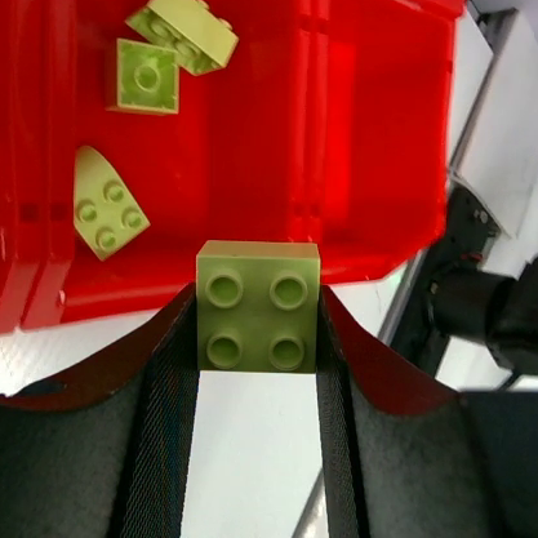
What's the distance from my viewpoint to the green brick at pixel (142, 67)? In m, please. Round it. about 0.24 metres
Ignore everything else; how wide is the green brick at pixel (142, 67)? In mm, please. about 34 millimetres
